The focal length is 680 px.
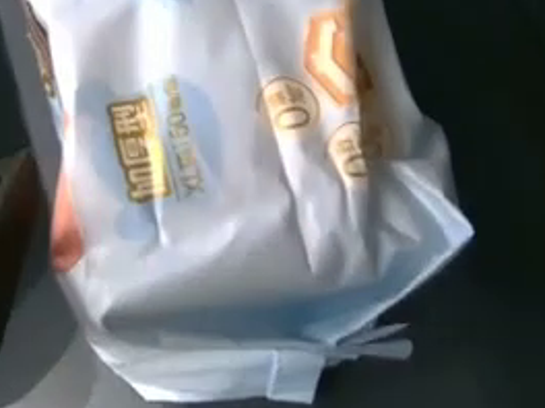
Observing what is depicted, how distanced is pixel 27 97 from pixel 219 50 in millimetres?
115

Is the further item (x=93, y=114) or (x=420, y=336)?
(x=420, y=336)

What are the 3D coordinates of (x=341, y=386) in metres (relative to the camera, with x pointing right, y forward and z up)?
(0.018, 0.187, -0.050)

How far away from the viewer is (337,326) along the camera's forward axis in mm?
127

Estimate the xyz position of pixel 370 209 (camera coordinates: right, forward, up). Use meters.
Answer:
(0.017, 0.120, -0.001)

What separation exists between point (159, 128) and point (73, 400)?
99 mm

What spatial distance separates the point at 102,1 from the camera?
0.130 meters

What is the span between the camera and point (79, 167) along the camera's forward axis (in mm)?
121

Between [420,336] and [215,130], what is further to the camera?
[420,336]

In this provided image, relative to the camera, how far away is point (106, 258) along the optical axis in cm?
11.8

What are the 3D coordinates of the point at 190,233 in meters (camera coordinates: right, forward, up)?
(-0.014, 0.117, -0.005)

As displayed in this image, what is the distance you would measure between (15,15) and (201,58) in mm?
133

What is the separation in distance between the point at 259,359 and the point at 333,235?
0.031 meters

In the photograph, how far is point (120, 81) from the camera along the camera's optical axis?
12.7cm

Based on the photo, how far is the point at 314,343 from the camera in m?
0.129

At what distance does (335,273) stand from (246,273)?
15 millimetres

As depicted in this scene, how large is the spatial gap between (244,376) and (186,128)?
0.050 meters

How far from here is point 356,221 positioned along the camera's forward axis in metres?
0.118

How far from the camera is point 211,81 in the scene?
0.126 metres

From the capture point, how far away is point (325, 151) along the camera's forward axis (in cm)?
12.3

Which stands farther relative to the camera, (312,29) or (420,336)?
(420,336)
